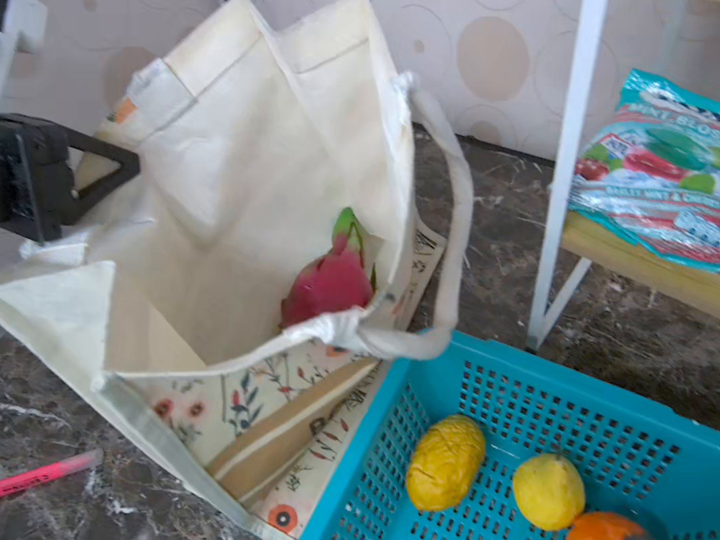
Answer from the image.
If this photo were rotated 90 degrees counterclockwise, would the yellow bumpy fruit at pixel 447,458 be below or above the pink dragon fruit at pixel 335,282?
Options: below | above
Answer:
above
If we want the pink dragon fruit at pixel 335,282 and the yellow bumpy fruit at pixel 447,458 less likely to touch, which way should the pink dragon fruit at pixel 335,282 be nudged sideways in the picture, left or right?
Options: right | left
Answer:
left
